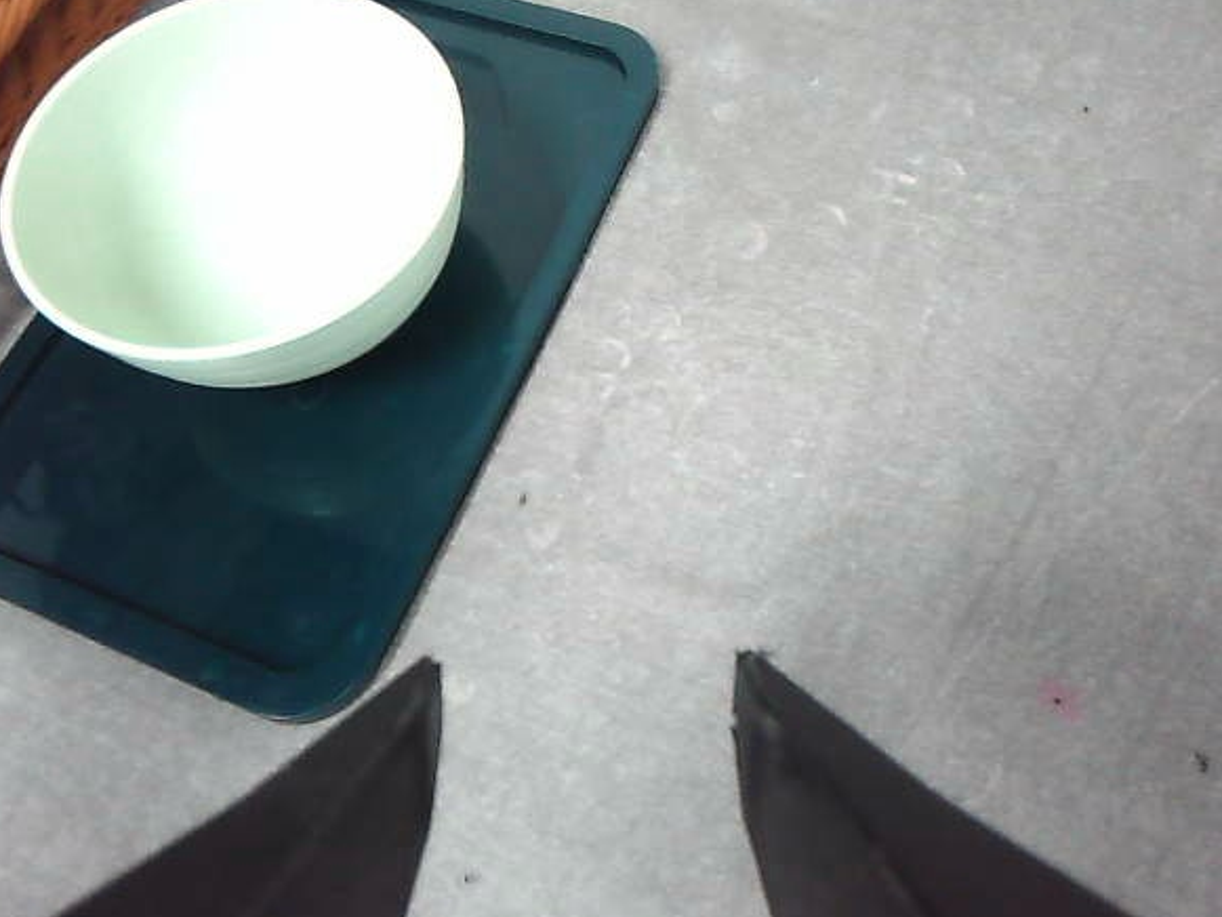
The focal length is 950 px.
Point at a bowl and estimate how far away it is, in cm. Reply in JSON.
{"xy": [232, 192], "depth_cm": 31.9}
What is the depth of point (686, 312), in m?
0.315
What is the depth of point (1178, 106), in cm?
33.2
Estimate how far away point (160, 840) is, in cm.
26.1
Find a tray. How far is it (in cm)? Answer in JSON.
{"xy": [240, 539], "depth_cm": 29.0}
